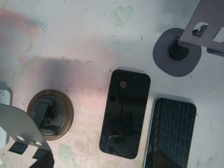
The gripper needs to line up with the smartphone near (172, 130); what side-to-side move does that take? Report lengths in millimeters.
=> Right by 128 mm.
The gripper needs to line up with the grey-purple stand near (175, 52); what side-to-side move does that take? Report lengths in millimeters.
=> Right by 138 mm.
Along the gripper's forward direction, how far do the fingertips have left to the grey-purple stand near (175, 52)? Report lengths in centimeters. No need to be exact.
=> About 14 cm.
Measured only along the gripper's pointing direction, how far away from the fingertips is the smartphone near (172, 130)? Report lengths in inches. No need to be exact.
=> About 3 in.
